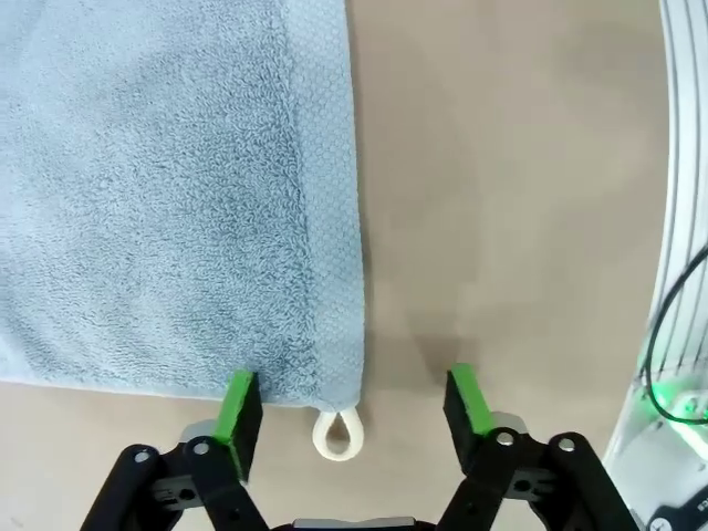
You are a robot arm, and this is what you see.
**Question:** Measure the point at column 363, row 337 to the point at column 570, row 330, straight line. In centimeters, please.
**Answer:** ~8.4cm.

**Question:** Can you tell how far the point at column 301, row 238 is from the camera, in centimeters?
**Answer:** ~13.3cm.

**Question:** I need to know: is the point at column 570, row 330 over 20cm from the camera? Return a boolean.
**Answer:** False

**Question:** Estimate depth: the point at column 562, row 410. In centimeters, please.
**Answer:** ~16.0cm.

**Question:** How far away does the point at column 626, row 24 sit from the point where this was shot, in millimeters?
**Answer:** ~101mm.

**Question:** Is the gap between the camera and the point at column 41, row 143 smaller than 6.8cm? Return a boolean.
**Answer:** False

